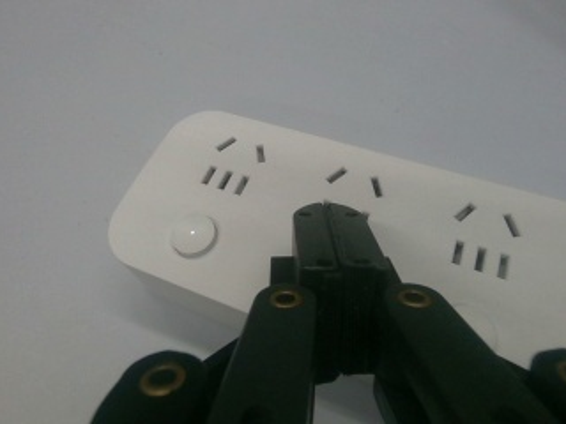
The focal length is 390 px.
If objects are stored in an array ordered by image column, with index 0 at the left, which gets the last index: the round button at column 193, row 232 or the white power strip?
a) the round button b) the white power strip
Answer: b
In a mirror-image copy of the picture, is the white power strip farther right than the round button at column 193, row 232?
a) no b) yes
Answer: a
